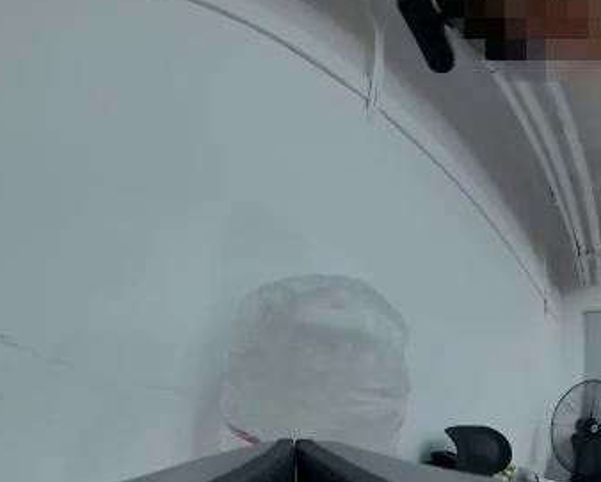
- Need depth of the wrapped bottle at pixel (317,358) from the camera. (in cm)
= 23.9
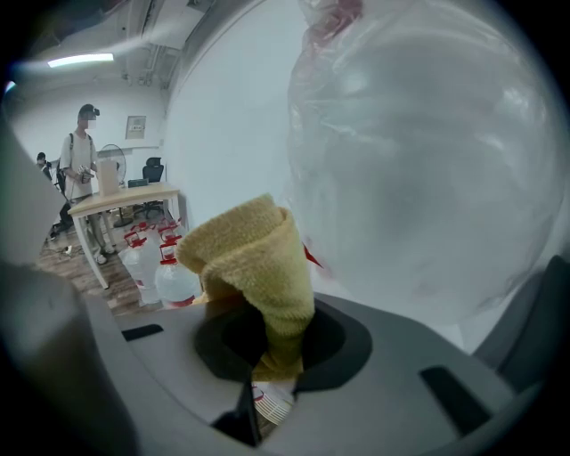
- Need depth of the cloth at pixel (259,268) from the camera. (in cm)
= 6.2
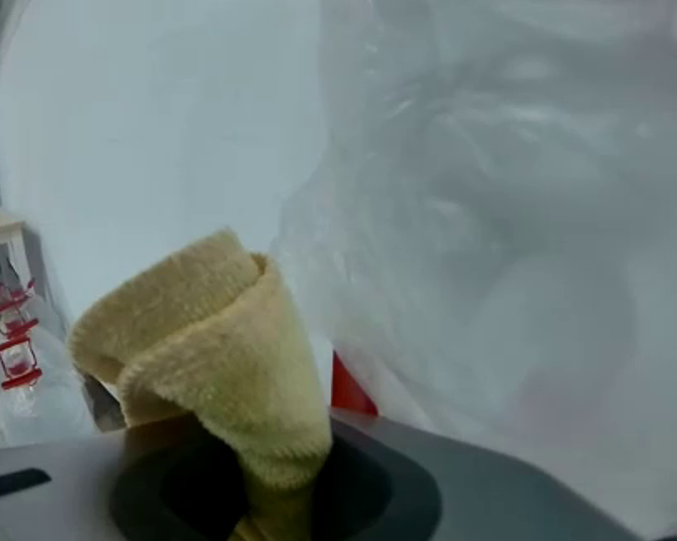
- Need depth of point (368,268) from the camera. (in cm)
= 26.9
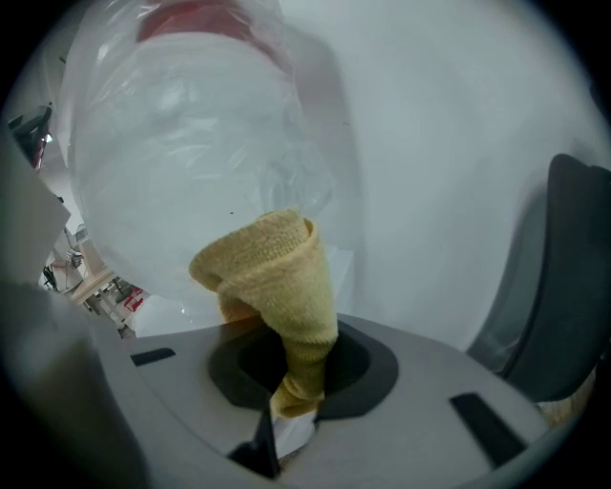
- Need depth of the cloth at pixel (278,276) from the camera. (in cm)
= 6.3
